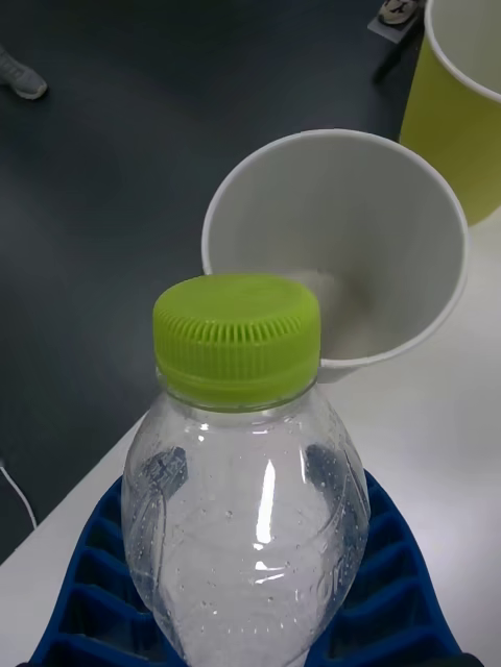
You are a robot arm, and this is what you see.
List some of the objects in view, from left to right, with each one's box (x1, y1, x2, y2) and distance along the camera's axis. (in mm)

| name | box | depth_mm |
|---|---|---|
| grey shoe | [0, 46, 48, 100] | 1523 |
| white paper cup | [201, 130, 468, 381] | 435 |
| yellow-green paper cup | [401, 0, 501, 224] | 398 |

